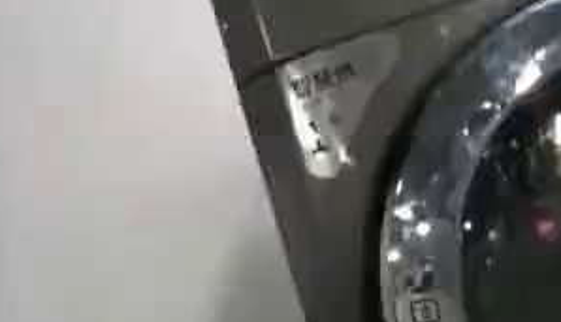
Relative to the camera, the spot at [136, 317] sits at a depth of 1.38 m.
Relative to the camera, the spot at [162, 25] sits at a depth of 1.52 m.
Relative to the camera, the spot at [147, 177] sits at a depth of 1.44 m.
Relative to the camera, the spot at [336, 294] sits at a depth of 0.60 m.
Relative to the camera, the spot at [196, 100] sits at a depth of 1.47 m.
